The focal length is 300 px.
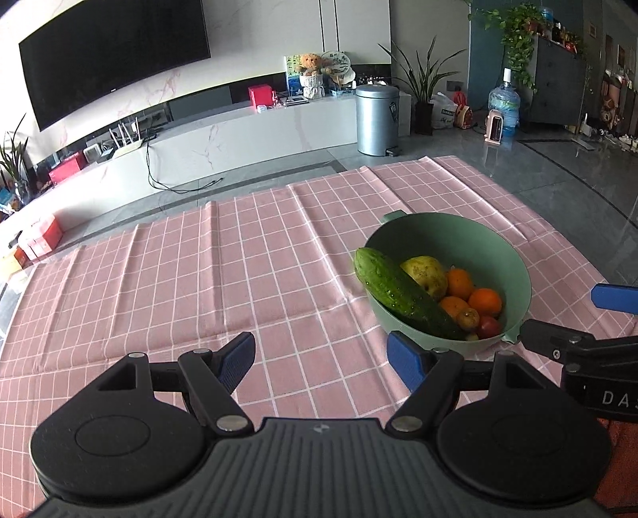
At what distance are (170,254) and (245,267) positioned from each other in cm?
15.3

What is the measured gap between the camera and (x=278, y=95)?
1.615m

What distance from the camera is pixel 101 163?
4.290ft

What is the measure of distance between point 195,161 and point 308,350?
153.0 cm

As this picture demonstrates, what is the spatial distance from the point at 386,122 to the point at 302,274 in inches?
53.62

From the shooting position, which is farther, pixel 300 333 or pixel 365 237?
pixel 365 237

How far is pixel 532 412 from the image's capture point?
5.4cm

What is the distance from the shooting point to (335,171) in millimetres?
1479

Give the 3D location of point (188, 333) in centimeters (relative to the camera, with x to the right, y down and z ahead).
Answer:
(-16.6, 8.5, 34.3)

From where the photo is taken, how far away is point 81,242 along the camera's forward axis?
1.282 meters

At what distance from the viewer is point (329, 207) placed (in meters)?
0.522

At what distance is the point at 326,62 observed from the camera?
1521mm

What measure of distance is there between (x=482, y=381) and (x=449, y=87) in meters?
2.524

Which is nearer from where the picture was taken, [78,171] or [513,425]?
[513,425]

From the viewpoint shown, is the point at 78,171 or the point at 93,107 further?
the point at 78,171

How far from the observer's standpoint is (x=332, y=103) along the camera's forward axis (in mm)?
1539

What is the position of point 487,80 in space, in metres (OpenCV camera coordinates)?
(1.451, -1.609, 1.898)

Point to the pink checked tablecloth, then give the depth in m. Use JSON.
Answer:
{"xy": [199, 271], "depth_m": 0.430}
